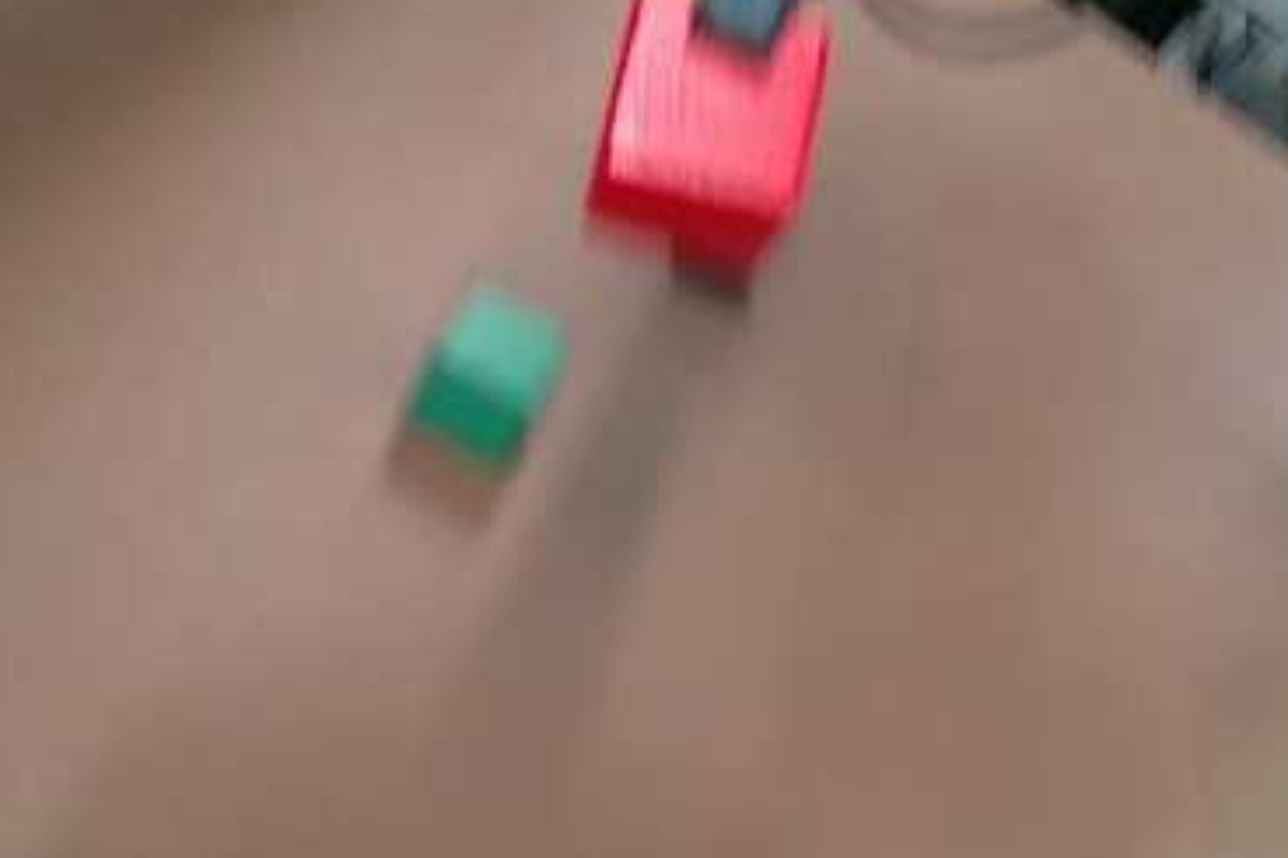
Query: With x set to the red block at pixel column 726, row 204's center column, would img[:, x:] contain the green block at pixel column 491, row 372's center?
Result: No
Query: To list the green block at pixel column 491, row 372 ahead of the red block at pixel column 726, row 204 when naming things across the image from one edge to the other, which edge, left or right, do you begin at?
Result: Left
